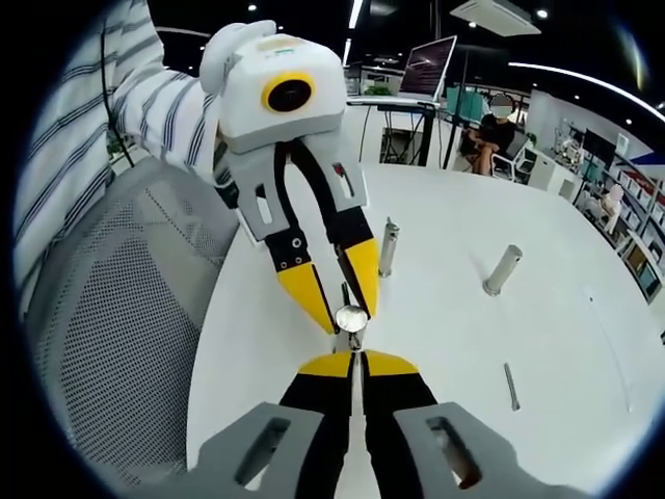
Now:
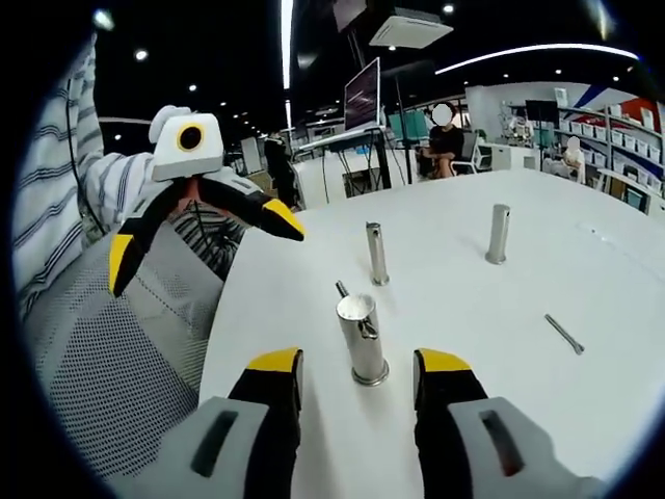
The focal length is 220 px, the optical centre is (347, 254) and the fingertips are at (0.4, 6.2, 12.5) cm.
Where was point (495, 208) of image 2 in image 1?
[509, 247]
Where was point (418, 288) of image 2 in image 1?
[412, 293]
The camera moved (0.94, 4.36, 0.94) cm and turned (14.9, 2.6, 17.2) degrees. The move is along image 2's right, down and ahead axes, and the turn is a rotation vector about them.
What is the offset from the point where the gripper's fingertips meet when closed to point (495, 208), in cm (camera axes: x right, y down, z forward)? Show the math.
Match in image 1: (509, 247)
Lens distortion: large, but it has little effect on this depth
Without the rotation = (509, 247) rotated by (-14.9, -2.6, -17.2) degrees = (493, 258)
Disparity in y = 258 - 208 = 50 px
Pixels from centre = 258 - 254 = 4 px
Depth = (focal length * move down - pixels from centre * move ahead) / disparity = (220 * 4.36 - 4 * 0.94) / 50 = (959.2 - 3.76) / 50 = 955.44 / 50 = 19.1 cm
Right of the camera: about 15.7 cm
Down from the camera: about -4.8 cm
From the fingertips = (right, down, depth) - fingertips = (15.7, -4.8, 19.1) - (0.4, 6.2, 12.5) = (15.3, -11.0, 6.6) cm
Between the fingers? no
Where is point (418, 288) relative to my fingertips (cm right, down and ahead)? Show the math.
Match in image 1: (412, 293)
Lens distortion: small
Without the rotation = (412, 293) rotated by (-14.9, -2.6, -17.2) degrees = (424, 333)
Disparity in y = 333 - 288 = 45 px
Pixels from centre = 333 - 254 = 79 px
Depth = (focal length * move down - pixels from centre * move ahead) / disparity = (220 * 4.36 - 79 * 0.94) / 45 = (959.2 - 74.26) / 45 = 884.94 / 45 = 19.7 cm
Right of the camera: about 6.7 cm
Down from the camera: about 3.2 cm
From the fingertips = (right, down, depth) - fingertips = (6.7, 3.2, 19.7) - (0.4, 6.2, 12.5) = (6.3, -3.0, 7.2) cm
Between the fingers? no
